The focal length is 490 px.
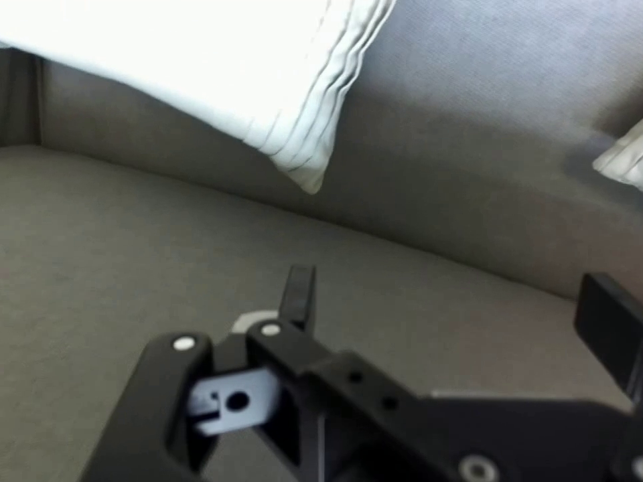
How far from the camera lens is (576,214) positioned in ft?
1.245

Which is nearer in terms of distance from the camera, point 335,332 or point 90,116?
point 335,332

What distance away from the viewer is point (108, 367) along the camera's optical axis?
0.867 ft

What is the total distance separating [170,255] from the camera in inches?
13.53

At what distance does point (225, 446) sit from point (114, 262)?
6.06 inches

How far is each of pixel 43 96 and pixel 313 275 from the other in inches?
15.05

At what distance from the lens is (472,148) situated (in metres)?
0.376

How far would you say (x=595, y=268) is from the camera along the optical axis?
39.1 cm

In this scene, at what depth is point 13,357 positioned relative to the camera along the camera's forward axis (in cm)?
26.0

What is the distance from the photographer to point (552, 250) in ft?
1.289

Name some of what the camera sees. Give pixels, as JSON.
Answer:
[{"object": "arm-side pillow", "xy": [181, 53]}]

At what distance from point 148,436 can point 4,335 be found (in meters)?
0.233

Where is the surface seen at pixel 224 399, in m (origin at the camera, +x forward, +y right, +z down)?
(0.114, -0.022, 0.036)

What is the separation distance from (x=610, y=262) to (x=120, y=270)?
1.208 ft

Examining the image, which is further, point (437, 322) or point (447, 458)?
point (437, 322)

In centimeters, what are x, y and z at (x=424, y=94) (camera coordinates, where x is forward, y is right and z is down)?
(36.7, 7.8, -11.0)

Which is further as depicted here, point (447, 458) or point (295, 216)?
point (295, 216)

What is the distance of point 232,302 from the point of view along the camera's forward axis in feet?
1.036
